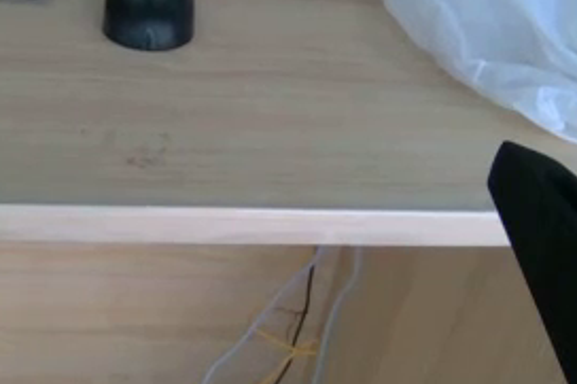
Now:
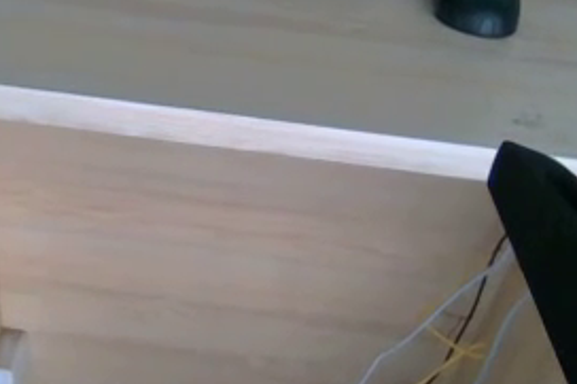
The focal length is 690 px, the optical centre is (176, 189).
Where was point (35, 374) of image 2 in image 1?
out of view
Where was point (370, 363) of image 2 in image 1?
[216, 368]
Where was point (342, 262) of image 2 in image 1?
[165, 271]
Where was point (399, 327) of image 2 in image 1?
[238, 329]
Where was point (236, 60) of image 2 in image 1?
out of view
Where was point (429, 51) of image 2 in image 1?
[65, 77]
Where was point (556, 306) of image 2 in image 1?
on the gripper
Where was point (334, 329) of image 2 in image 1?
[172, 339]
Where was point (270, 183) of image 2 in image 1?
hidden
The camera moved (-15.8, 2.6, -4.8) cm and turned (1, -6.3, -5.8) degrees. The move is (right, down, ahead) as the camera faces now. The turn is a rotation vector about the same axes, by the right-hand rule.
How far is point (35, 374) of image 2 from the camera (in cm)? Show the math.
In image 1: out of view, so can't triangulate
Depth by eye ~ 115.0 cm
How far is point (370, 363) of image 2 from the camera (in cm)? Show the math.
In image 1: (216, 368)
Lens distortion: small
With the camera's turn undone = (216, 368) rotated by (-1, 6.3, 5.8) degrees = (274, 390)
Parallax in x = 274 - 370 = -96 px
Pixels from centre = 274 - 176 = 98 px
Depth = (focal length * move right - pixels from centre * move ahead) / parallax = (690 * (-15.8) - 98 * (-4.8)) / (-96) = (-10902 - (-470.4)) / (-96) = -10431.6 / (-96) = 108.7 cm
